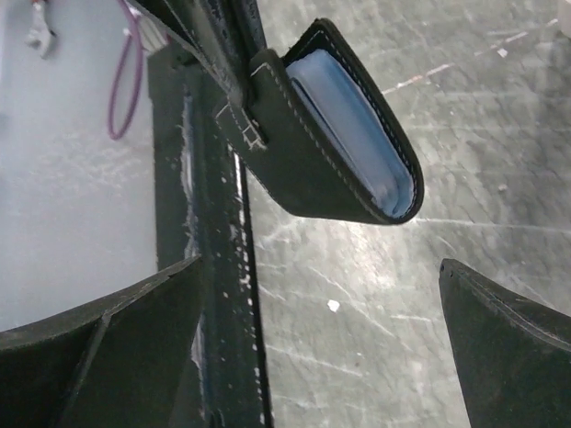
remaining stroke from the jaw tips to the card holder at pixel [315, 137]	0.021 m
